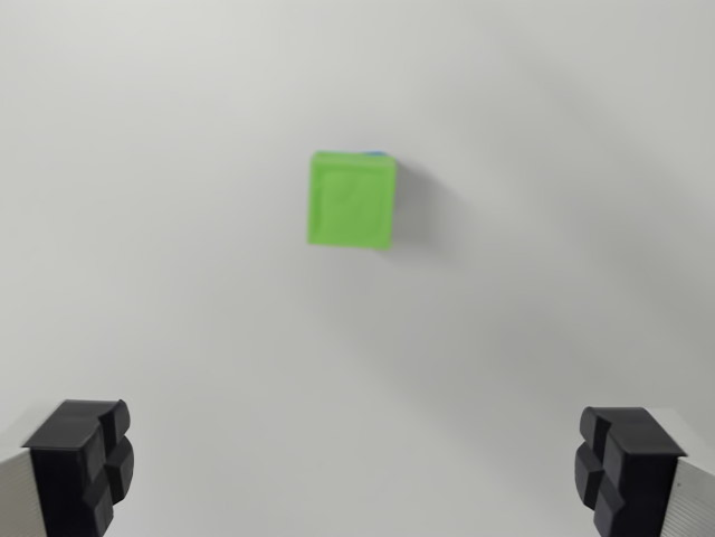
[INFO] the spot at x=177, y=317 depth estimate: 468 millimetres.
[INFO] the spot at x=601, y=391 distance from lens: 485 millimetres.
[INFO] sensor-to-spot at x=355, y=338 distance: 476 millimetres.
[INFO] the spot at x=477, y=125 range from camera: 435 millimetres.
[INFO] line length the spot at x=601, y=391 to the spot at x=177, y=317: 363 millimetres.
